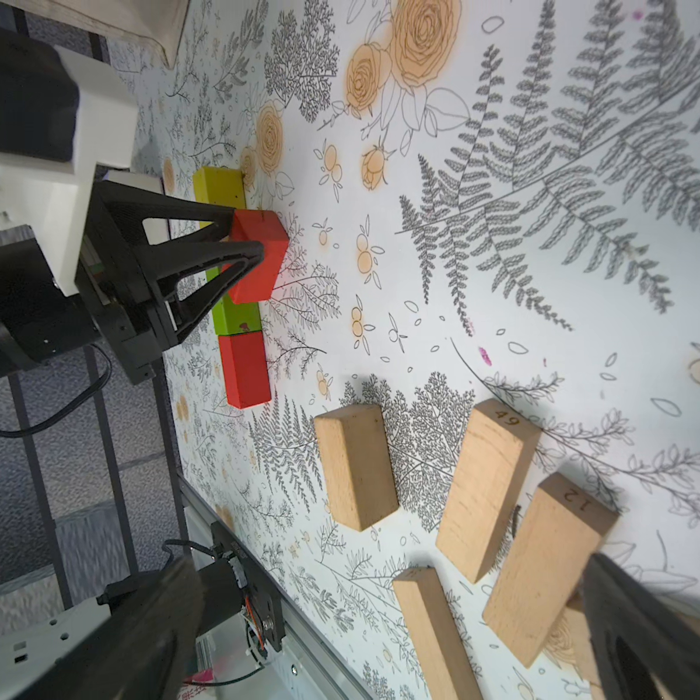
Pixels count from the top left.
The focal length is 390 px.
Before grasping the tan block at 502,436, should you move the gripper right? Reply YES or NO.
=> YES
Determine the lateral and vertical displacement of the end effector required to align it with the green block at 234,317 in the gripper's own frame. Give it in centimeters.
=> left 12.5 cm, down 3.0 cm
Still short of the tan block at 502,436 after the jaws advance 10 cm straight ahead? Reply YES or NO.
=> NO
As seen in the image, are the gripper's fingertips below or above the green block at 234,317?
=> below
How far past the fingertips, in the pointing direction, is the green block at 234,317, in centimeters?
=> 23.3 cm
